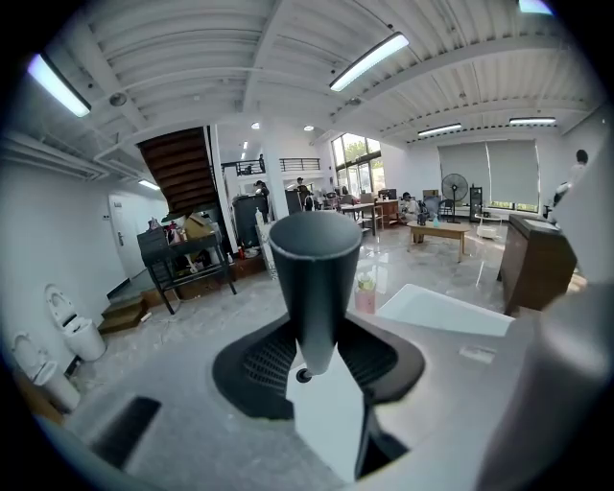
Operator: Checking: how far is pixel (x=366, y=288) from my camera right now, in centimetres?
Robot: About 35 cm.
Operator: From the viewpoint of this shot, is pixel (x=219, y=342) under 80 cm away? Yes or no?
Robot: No.
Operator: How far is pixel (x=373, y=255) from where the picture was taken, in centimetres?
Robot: About 233 cm.
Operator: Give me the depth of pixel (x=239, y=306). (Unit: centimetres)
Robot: About 152 cm.
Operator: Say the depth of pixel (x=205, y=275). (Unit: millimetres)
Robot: About 1653 mm.
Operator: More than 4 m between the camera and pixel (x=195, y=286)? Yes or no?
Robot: No.
